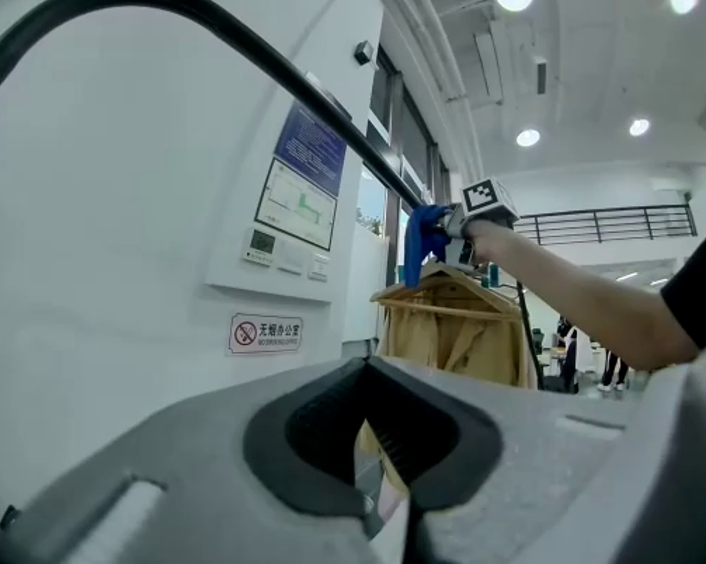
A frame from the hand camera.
Operator: When you look at this picture and think about how far things are from the camera, which would you say is nearer, the point at (357,180) or the point at (299,271)?
Robot: The point at (299,271).
Operator: quick q: the point at (465,194) under 600 millimetres from the cam?
Robot: Yes.
Operator: The point at (299,271) from the point at (465,194), distance?
Robot: Approx. 492 millimetres.
Operator: Given the point at (299,145) and the point at (459,244), return the one closer to the camera.
Robot: The point at (459,244).
Operator: Where along the depth axis is the point at (180,371), counting from the camera?
Robot: Approx. 412 millimetres.
Operator: How far would I have to move to get from the point at (459,244) to the point at (299,145) in a straight line?
Robot: Approx. 597 millimetres.
Operator: What is the distance between the camera and the point at (351,347)?
Robot: Approx. 1344 millimetres.
Operator: How far is the point at (180,371) away from the point at (351,347)?
Robot: Approx. 1031 millimetres.
